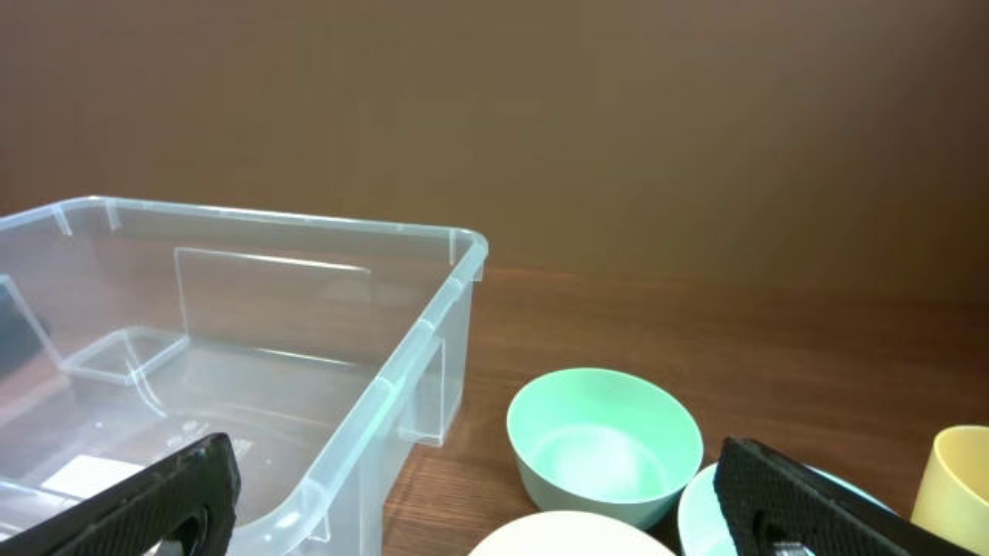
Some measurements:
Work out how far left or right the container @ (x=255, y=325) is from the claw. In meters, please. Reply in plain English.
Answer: The left/right displacement of the container @ (x=255, y=325) relative to the tool tip is 0.213 m left.
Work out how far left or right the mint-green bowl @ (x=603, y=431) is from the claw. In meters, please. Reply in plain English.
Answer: The left/right displacement of the mint-green bowl @ (x=603, y=431) relative to the tool tip is 0.081 m right.
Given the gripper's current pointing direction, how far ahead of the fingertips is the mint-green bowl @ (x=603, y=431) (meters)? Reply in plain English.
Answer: Projected onto the approach axis, the distance from the fingertips to the mint-green bowl @ (x=603, y=431) comes to 0.213 m.
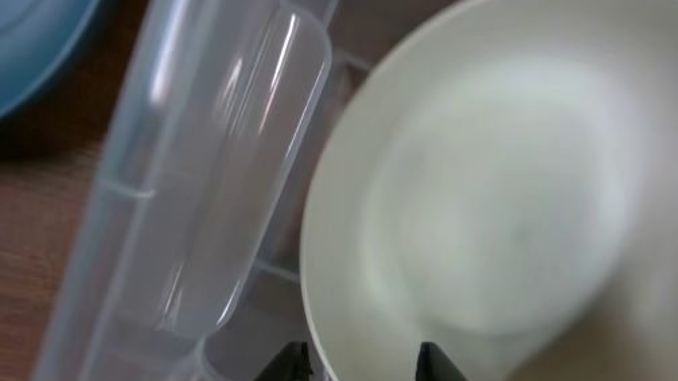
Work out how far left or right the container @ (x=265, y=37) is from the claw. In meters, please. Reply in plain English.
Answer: The left/right displacement of the container relative to the tool tip is 0.044 m left.
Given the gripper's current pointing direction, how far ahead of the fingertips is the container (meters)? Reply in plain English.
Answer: Projected onto the approach axis, the distance from the fingertips to the container comes to 0.136 m.
